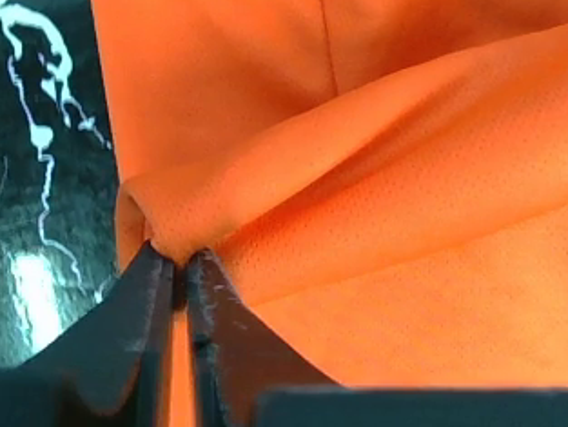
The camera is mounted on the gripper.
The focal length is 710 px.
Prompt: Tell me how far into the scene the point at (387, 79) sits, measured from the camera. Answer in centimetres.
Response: Close to 16.8 cm.

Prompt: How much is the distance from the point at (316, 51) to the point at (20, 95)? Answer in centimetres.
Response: They're about 9.2 cm apart.

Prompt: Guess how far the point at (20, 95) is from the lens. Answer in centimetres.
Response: Looks like 21.2 cm.

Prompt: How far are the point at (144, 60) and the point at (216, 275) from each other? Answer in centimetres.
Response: The distance is about 9.8 cm.

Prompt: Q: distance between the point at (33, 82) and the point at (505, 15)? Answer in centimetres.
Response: Close to 14.4 cm.

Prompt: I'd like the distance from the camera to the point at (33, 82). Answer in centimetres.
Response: Estimated at 21.2 cm.

